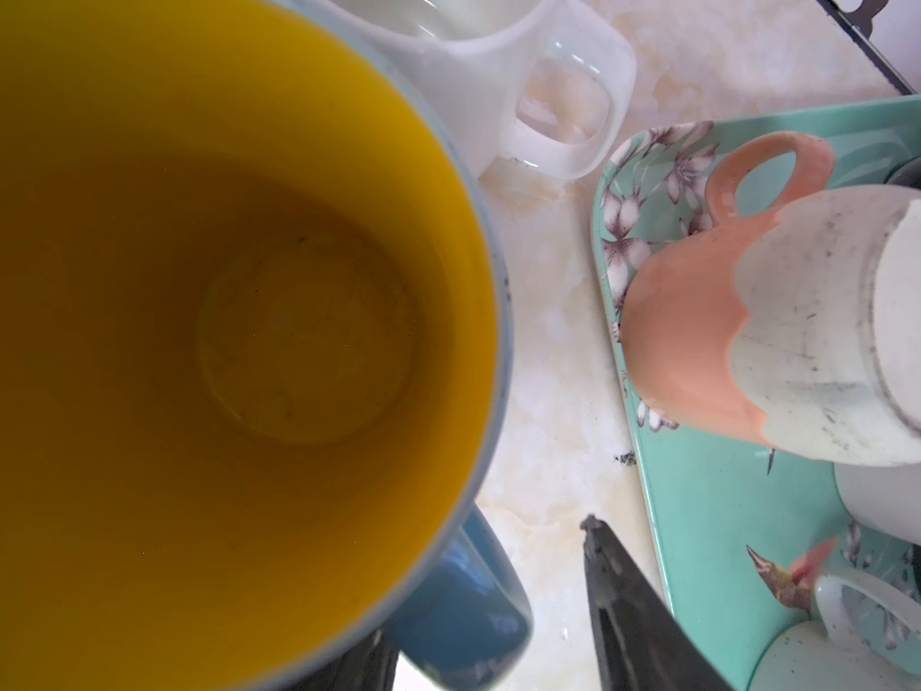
If a hook dragged the teal flowered tray near x=744, y=505 horizontally until it lined up with the picture's centre, would it move right or left?
1. left 2. right
=> 1. left
If grasping right here misses the mug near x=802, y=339, was the gripper too far to the right or left in the camera view?
1. right 2. left
=> 2. left
If you reflected this image in a mirror held along its side edge, would the reflection show the handle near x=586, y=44 to the right or left of the mug?
1. right 2. left
=> 1. right
